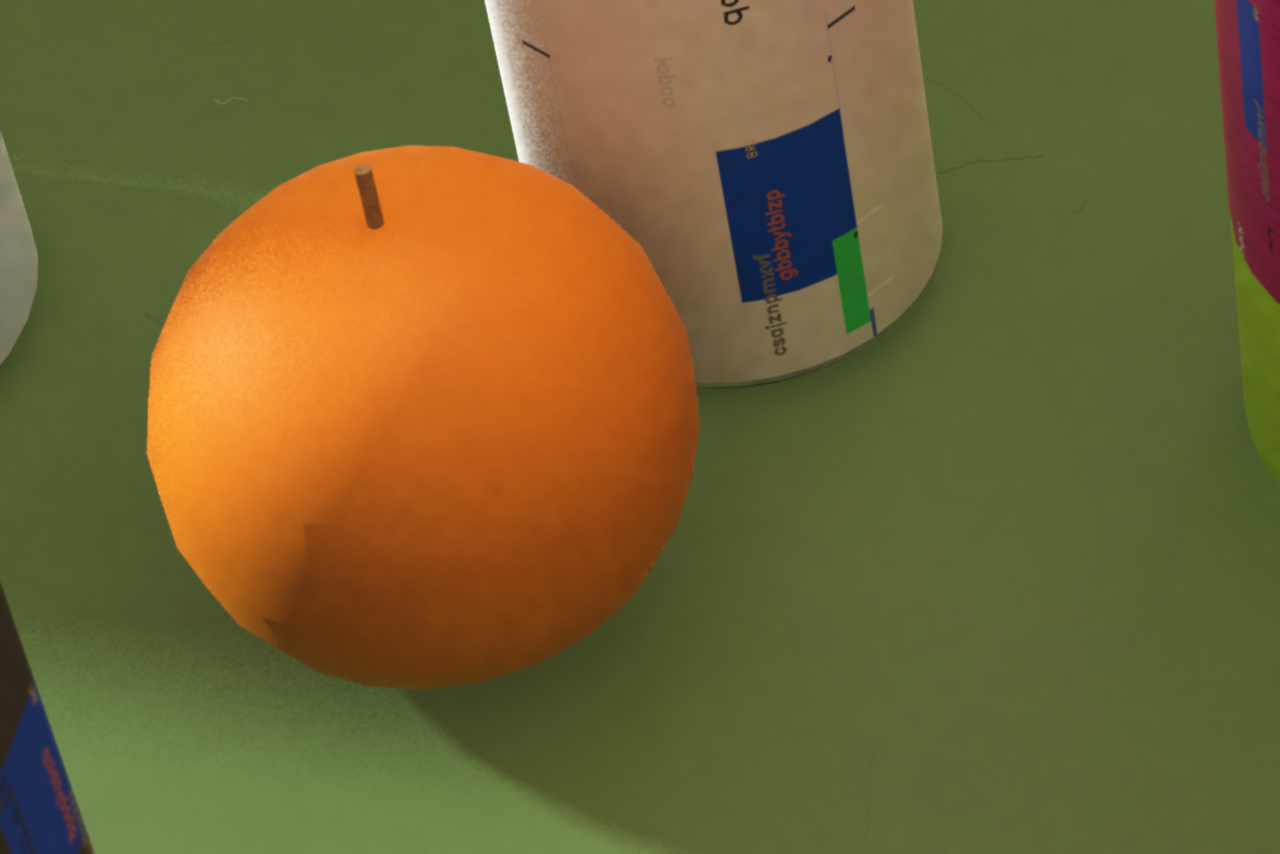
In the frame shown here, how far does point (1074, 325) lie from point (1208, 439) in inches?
1.39

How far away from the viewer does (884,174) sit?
26.74 inches

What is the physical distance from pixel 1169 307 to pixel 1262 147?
84 millimetres

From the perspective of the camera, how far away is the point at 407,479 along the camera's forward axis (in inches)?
23.90

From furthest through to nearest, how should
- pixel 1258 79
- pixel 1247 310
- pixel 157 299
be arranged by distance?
pixel 157 299 → pixel 1247 310 → pixel 1258 79

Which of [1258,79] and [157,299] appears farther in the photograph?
[157,299]

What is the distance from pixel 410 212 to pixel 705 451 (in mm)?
86

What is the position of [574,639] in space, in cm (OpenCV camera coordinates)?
(-1.0, 3.1, 63.8)

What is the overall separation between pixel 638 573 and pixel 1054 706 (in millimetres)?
64

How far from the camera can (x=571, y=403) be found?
61.3 cm

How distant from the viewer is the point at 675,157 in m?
0.661

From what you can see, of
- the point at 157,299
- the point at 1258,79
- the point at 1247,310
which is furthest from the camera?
the point at 157,299

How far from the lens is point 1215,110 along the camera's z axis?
732 millimetres

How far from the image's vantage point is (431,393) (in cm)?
60.7

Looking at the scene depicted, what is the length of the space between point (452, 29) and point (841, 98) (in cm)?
13.6

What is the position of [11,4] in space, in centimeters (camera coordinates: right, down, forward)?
(-11.7, -7.9, 80.7)

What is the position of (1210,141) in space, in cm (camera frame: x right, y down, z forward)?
(9.6, -4.8, 72.6)

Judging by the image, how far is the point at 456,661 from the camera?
627 millimetres

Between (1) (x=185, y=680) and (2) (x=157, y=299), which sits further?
(2) (x=157, y=299)

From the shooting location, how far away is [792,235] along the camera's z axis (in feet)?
2.210

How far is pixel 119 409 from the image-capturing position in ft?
2.352

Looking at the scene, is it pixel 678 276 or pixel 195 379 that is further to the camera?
pixel 678 276

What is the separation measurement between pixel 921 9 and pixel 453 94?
84 mm
